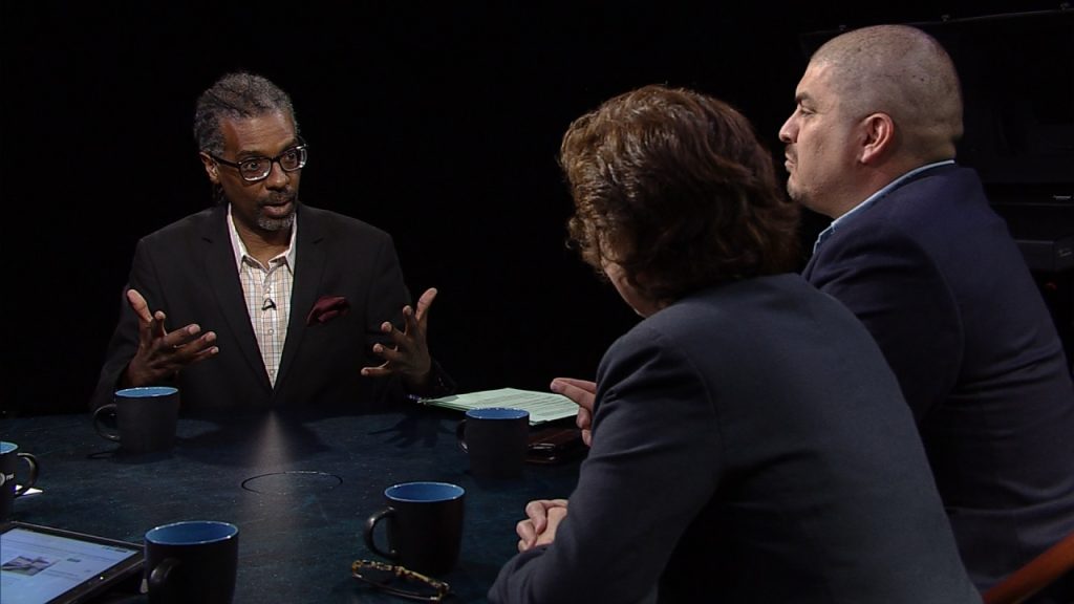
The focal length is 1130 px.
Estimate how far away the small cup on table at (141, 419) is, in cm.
208.8
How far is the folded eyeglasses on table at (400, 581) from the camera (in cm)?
138.0
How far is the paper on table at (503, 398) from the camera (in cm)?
246.5
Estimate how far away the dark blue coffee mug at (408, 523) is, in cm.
141.0
